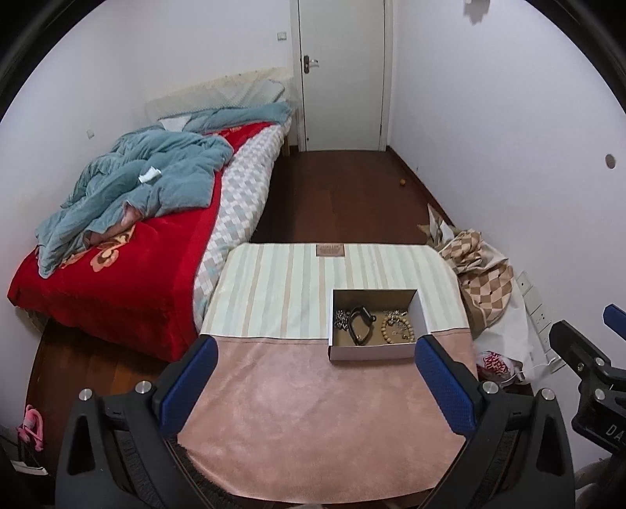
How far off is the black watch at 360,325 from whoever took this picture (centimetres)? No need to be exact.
48cm.

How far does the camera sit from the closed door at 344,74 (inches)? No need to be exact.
68in.

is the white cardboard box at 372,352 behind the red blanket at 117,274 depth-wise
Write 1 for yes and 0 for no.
0

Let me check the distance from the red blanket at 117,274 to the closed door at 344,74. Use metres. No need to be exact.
2.35m.

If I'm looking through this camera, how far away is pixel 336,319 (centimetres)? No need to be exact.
49cm.

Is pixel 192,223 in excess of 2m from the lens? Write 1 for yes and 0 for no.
0

